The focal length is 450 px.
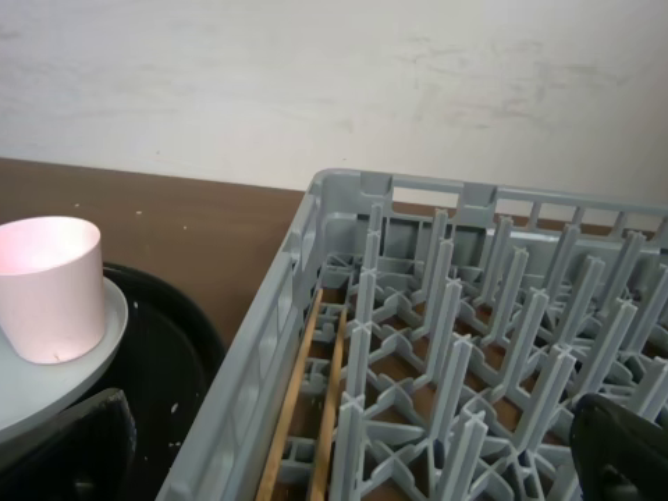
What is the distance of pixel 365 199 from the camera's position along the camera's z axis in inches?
16.87

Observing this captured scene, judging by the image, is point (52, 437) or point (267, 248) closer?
point (52, 437)

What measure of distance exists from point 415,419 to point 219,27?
500 mm

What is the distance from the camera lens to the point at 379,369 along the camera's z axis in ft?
1.07

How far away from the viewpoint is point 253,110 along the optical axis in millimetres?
591

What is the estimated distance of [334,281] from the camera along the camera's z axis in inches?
16.76

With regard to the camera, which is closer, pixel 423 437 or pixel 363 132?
pixel 423 437

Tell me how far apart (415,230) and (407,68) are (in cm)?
22.1

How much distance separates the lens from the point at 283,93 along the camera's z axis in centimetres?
57.5

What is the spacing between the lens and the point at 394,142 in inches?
22.99

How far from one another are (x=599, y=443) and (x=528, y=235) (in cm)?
36.7

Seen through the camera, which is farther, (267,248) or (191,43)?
(191,43)

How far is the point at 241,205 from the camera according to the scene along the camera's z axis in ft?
1.92

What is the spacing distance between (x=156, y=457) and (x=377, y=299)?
0.21 metres

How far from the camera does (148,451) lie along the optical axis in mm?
270

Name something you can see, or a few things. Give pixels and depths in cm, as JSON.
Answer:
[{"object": "pink cup", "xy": [36, 284], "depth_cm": 27.4}, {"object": "grey dishwasher rack", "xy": [532, 320], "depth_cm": 28.7}]

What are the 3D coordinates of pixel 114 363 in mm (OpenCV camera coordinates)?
(-159, 82, 330)

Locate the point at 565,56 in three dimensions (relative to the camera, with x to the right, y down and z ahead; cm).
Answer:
(26.5, -22.2, 50.5)
